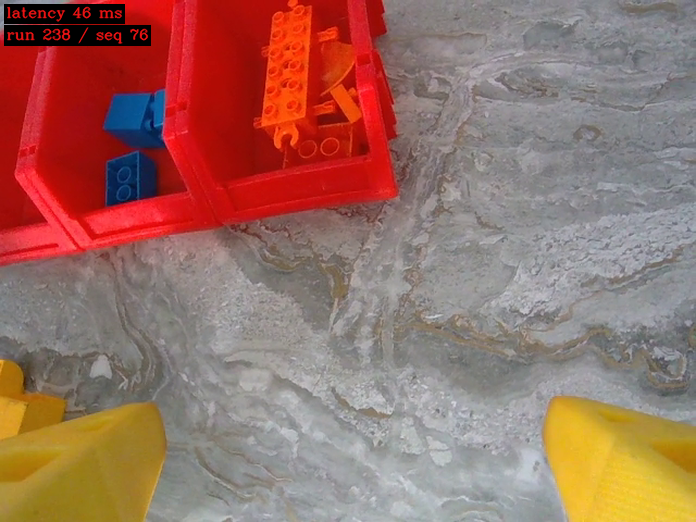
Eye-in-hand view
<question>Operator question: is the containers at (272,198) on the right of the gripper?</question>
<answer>No</answer>
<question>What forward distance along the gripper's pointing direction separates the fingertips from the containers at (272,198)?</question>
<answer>190 mm</answer>
